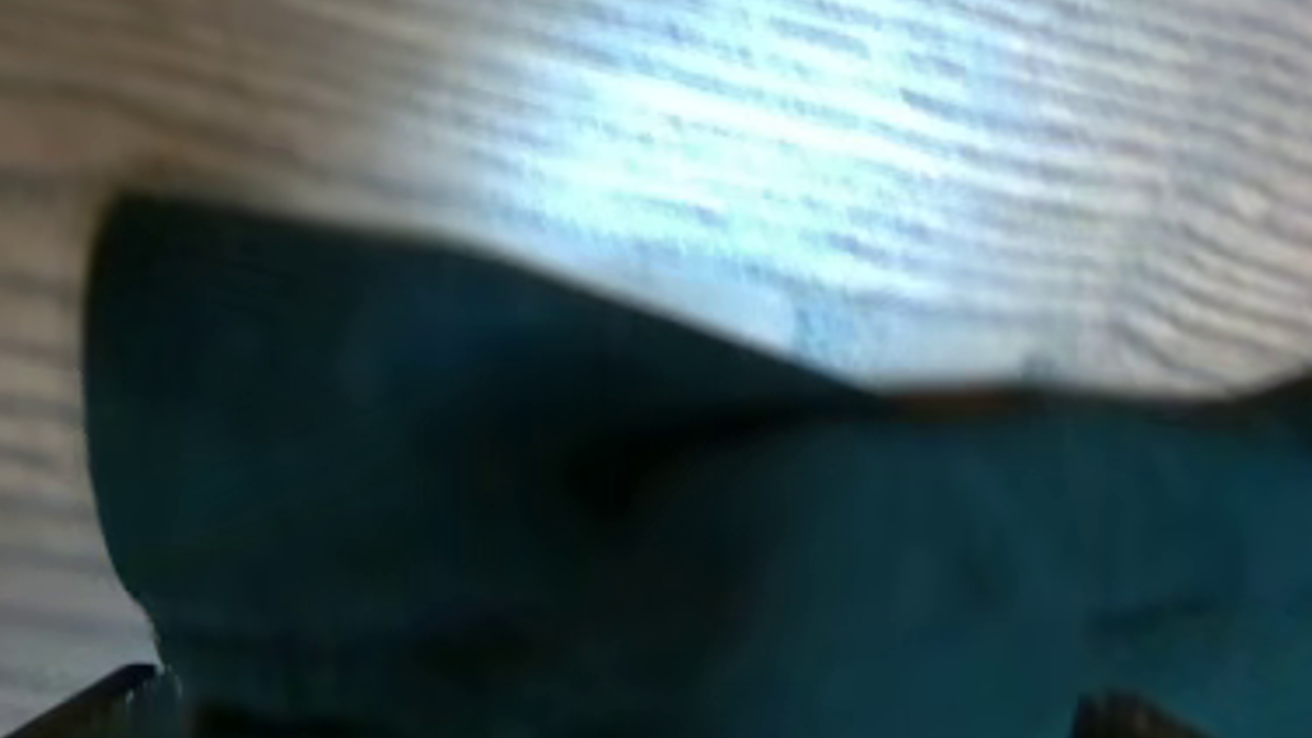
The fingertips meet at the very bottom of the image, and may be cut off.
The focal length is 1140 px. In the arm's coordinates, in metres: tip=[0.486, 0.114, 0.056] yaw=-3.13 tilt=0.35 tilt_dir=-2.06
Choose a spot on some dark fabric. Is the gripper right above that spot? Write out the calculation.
Dark fabric: pixel (642, 624)
Spot straight below the gripper: (548, 508)
Error right in the image ≈ 0.013 m
Error up in the image ≈ -0.017 m
Image right, in the arm's axes = (cos(yaw), sin(yaw)) = (cos(-3.13), sin(-3.13)) = (-1.000, -0.012)
Image up, in the arm's axes = (-sin(yaw), cos(yaw)) = (0.012, -1.000)
Move = error right · image right + error up · image up = 0.013 · (-1.000, -0.012) + (-0.017) · (0.012, -1.000) = (-0.013, 0.017) m
New position = tip + move = (0.486, 0.114) + (-0.013, 0.017) = (0.473, 0.131) m
Distance to move = √((-0.013)² + 0.017²) = 0.021 m
Lined up (within 0.02 m)? 0.021 ≥ 0.02, so no
